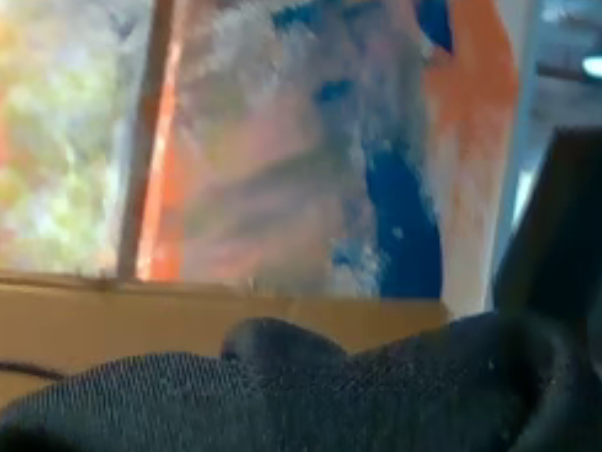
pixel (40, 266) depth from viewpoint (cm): 96
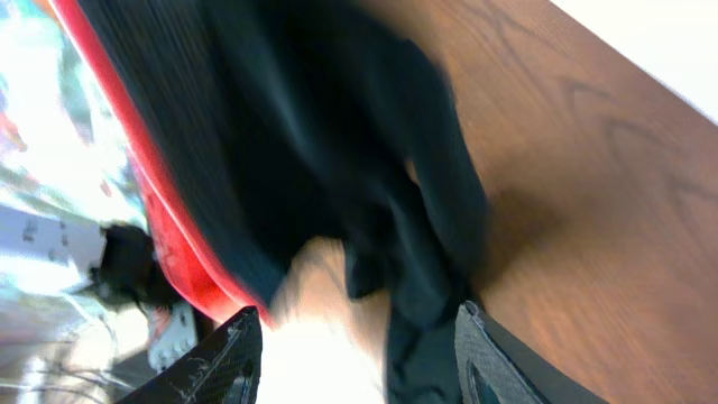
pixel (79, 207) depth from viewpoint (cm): 104
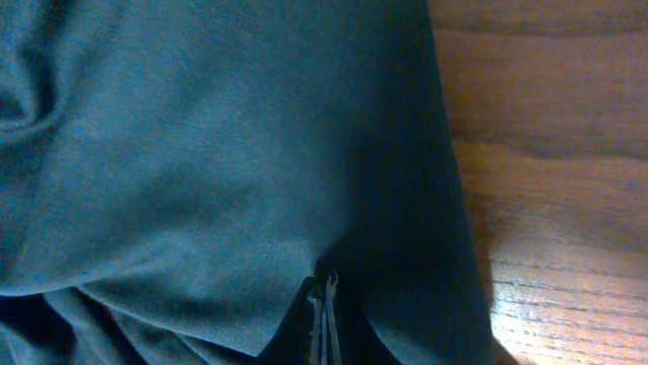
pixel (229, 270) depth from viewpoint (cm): 11
